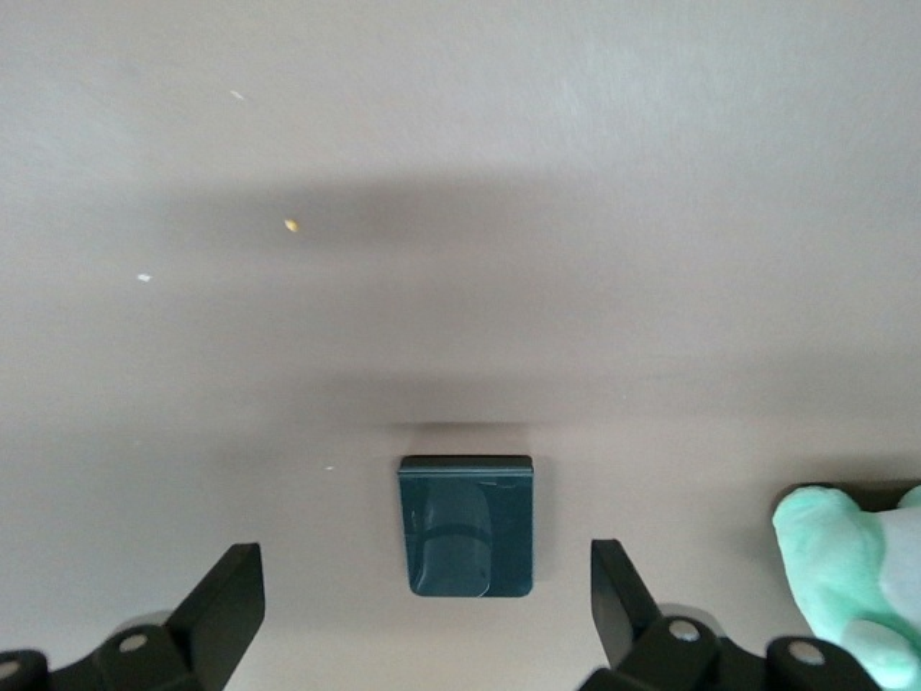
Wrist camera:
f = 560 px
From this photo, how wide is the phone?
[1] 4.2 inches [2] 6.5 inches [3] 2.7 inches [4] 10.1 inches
[3]
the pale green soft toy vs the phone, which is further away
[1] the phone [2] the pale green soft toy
[1]
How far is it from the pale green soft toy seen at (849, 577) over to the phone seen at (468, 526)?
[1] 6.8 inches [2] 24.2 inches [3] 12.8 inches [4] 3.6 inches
[1]
